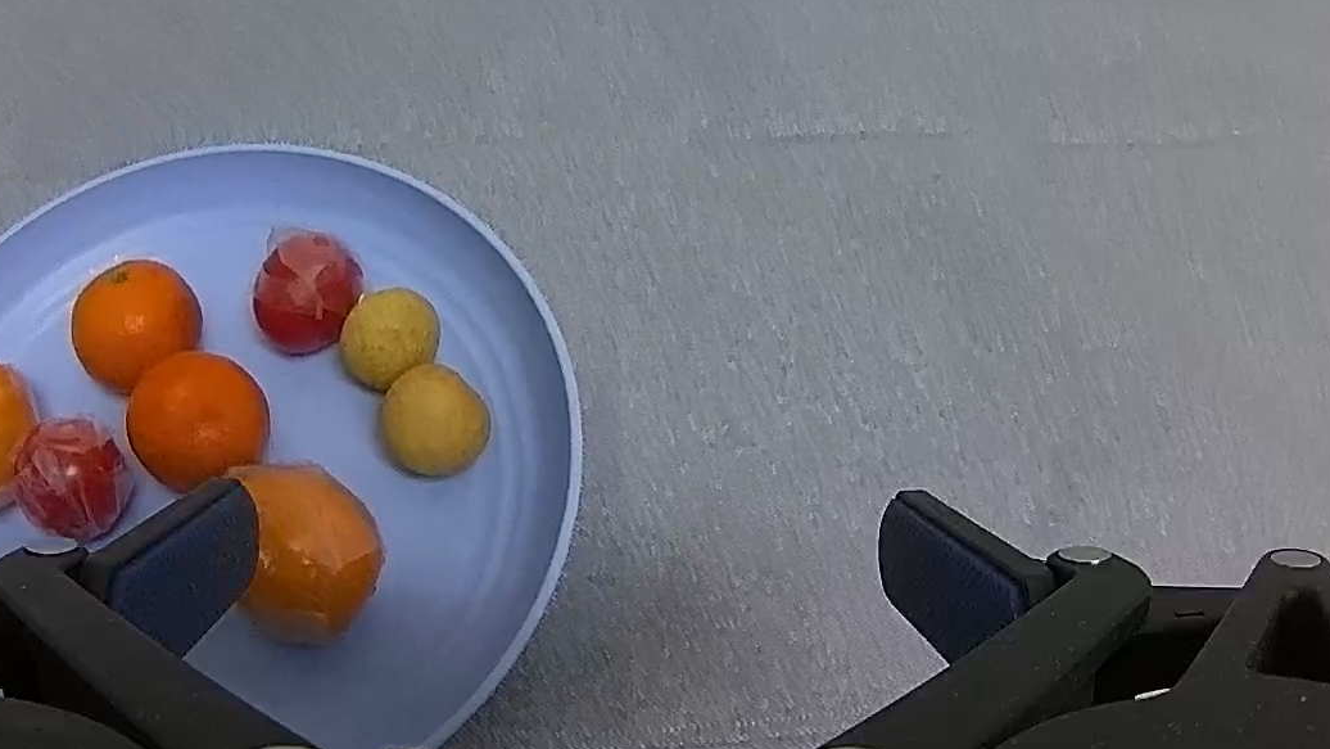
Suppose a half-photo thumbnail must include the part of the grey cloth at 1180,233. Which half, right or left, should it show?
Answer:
right
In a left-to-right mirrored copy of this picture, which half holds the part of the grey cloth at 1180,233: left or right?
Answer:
left
